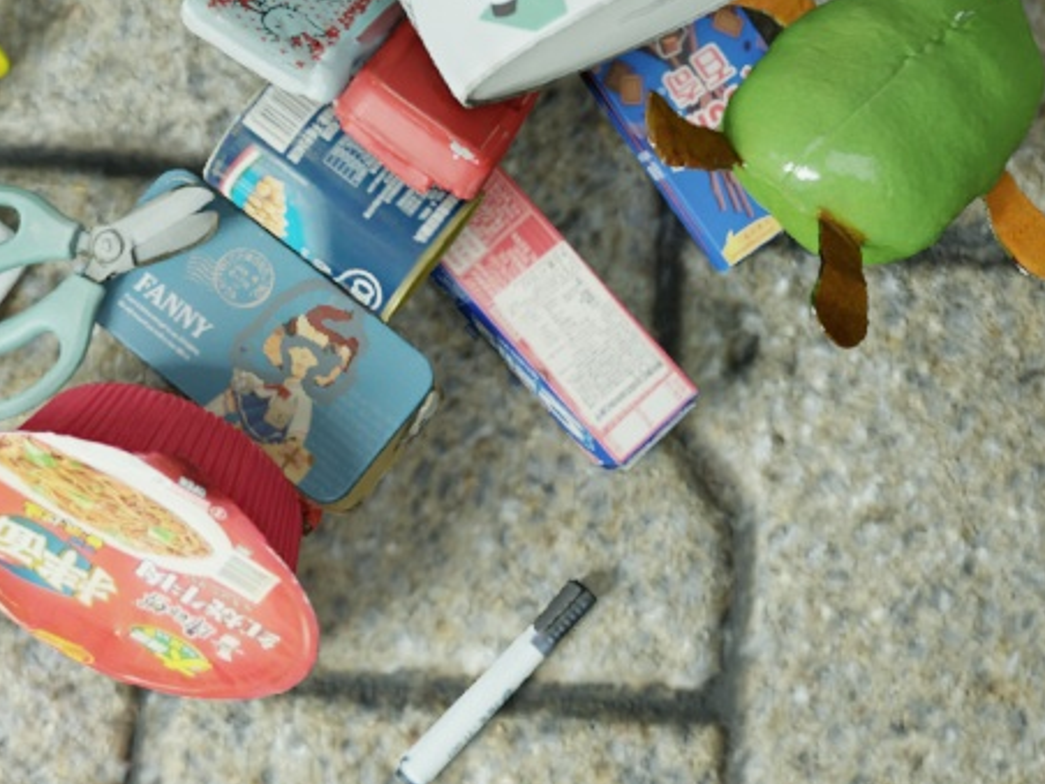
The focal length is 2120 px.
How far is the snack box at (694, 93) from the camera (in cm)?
107.5
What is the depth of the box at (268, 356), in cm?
101.1
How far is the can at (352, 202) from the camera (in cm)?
97.7
